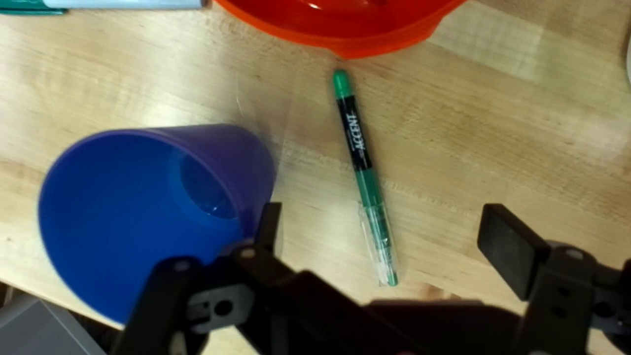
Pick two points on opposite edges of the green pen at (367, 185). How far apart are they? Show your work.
Actual span ≈ 13.1 cm
Opposite edges: (342, 69), (389, 285)
Span in pixels = √((389 − 342)² + (285 − 69)²) = 221 px
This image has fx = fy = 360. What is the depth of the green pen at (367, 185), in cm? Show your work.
Distance from the camera = focal length × actual span ÷ span in pixels = 360 × 13.1 ÷ 221 = 21.3 cm
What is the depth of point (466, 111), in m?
0.201
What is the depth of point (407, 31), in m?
0.121
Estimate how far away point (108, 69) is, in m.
0.218
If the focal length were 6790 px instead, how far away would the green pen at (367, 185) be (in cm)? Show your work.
Distance from the camera = focal length × actual span ÷ span in pixels = 6790 × 13.1 ÷ 221 = 402.5 cm
